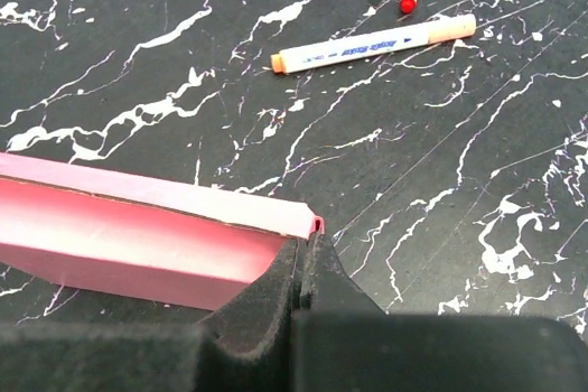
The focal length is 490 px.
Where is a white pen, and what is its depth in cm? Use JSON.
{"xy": [319, 54], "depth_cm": 27.4}
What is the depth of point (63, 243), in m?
0.152
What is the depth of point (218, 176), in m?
0.251
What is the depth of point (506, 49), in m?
0.289
